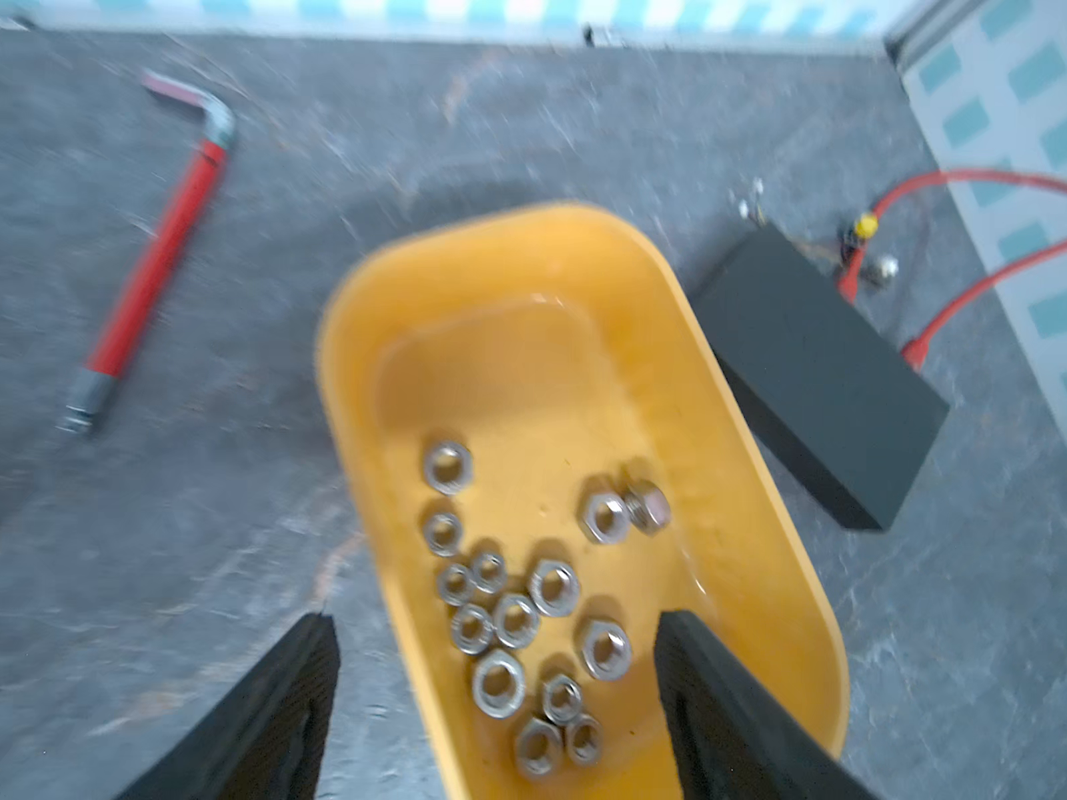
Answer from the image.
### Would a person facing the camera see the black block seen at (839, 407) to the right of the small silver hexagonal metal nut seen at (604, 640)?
no

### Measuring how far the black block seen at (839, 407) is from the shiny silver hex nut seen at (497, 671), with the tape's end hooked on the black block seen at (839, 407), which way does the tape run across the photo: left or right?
left

